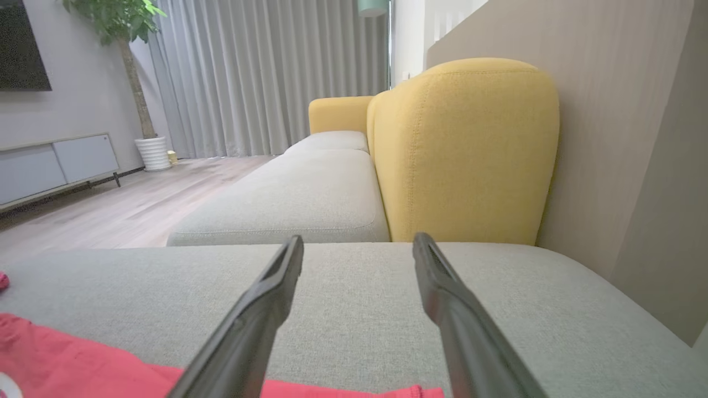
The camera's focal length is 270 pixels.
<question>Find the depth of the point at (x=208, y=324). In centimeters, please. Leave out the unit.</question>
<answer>29.3</answer>
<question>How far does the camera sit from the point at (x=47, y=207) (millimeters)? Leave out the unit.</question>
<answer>2024</answer>
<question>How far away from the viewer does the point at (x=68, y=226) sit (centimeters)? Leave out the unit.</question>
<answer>162.2</answer>
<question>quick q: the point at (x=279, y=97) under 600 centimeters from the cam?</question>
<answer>Yes</answer>
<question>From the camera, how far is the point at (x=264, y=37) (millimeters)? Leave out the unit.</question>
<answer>3231</answer>
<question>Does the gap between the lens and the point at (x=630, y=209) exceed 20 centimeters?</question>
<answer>Yes</answer>
